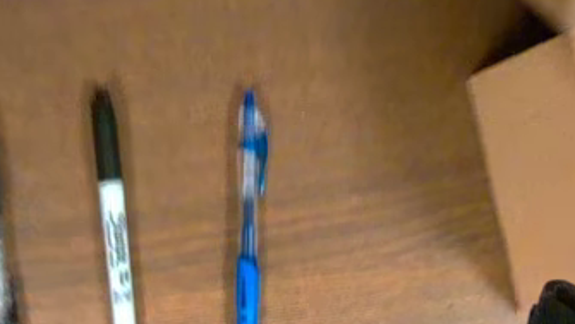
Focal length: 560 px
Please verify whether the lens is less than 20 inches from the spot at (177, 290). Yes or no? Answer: yes
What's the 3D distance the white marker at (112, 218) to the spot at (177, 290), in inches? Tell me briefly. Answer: 2.0 inches or so.
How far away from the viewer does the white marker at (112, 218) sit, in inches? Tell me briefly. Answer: Approximately 11.2 inches.
